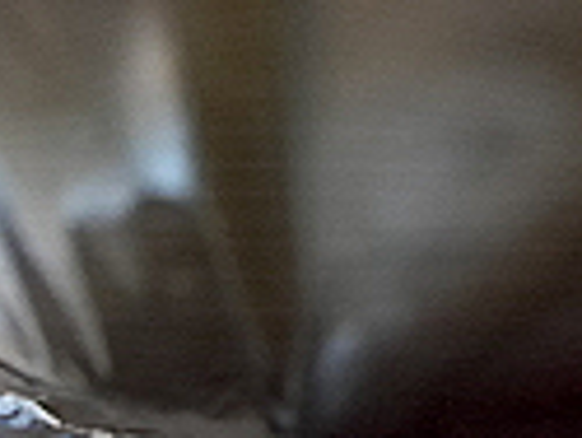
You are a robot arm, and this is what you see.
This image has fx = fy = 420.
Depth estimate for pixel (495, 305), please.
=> 7.4 centimeters
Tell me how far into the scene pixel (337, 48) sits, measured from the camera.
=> 4.9 centimeters
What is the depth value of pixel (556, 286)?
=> 7.2 centimeters
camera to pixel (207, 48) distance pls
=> 6.3 centimeters
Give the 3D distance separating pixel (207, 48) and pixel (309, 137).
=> 2.1 centimeters
